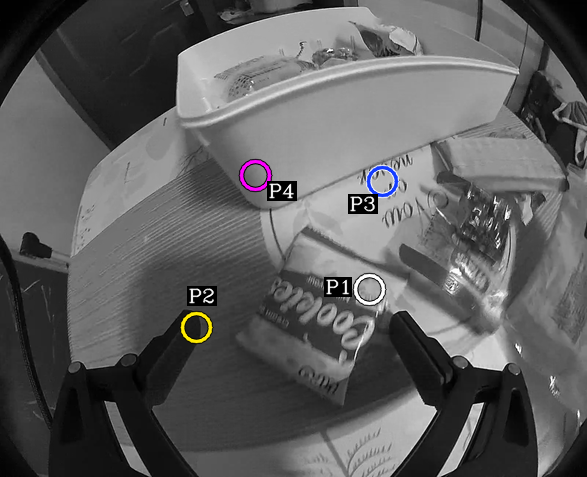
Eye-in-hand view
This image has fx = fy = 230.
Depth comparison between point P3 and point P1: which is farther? Point P3.
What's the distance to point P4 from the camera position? Roughly 4.5 in.
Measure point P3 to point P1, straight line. Roughly 3.3 in.
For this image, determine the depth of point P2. Roughly 4.0 in.
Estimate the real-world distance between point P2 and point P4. Roughly 3.3 in.
